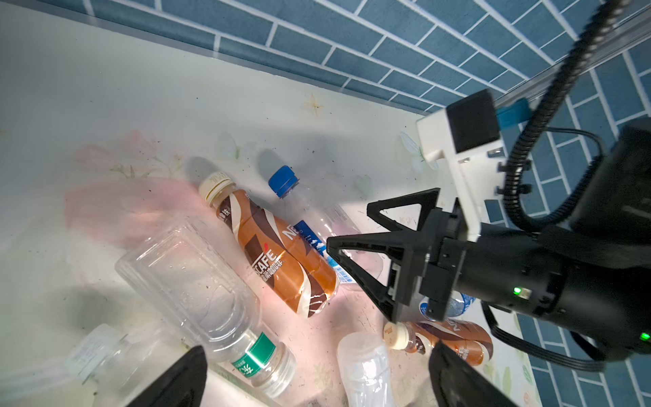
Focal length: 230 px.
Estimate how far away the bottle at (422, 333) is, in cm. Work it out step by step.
Real size ≈ 16.8 cm
Opposite edges: (384, 326), (492, 348)
Size in the image = √((492 - 384)² + (348 - 326)²) = 110 px
Depth = focal length × real size / size in the image = 230 × 16.8 / 110 = 35.1 cm
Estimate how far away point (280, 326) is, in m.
0.26
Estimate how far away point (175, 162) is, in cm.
24.2
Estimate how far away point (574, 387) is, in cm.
50.4
